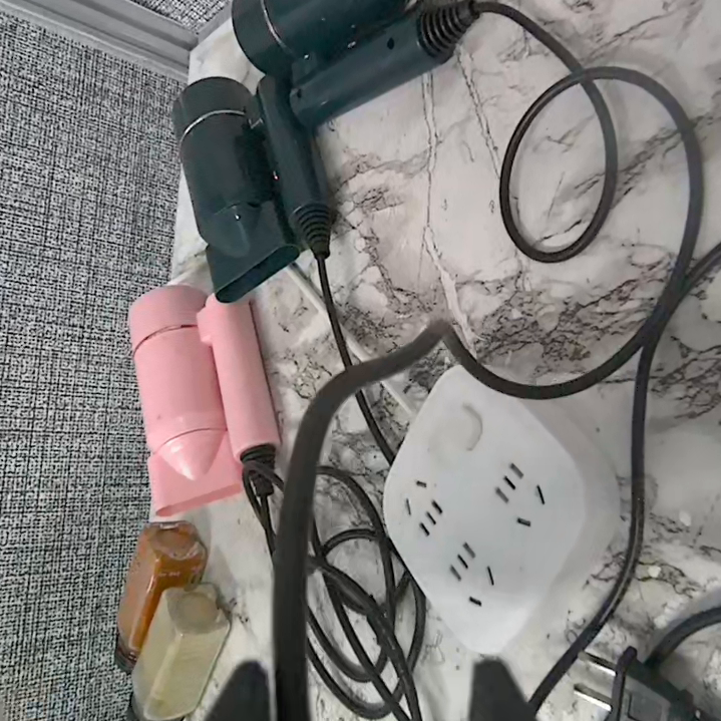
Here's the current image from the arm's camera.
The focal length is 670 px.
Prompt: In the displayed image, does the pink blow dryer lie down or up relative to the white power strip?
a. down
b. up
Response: b. up

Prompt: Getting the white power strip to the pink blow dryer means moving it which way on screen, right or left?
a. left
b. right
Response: a. left

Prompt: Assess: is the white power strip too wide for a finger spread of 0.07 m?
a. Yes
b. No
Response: a. Yes

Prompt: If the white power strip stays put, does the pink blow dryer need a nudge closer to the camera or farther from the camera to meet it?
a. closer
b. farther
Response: a. closer

